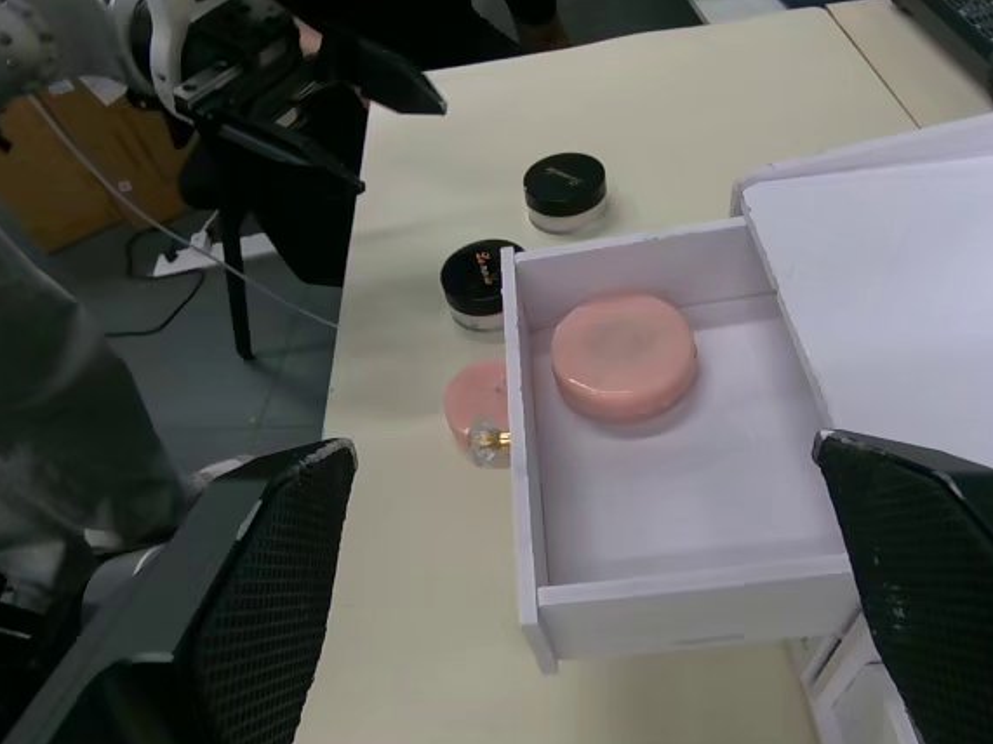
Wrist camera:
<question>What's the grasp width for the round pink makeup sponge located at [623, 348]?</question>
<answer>5.2 centimeters or so.</answer>
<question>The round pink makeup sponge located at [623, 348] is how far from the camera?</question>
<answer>Roughly 25.4 centimeters from the viewpoint.</answer>
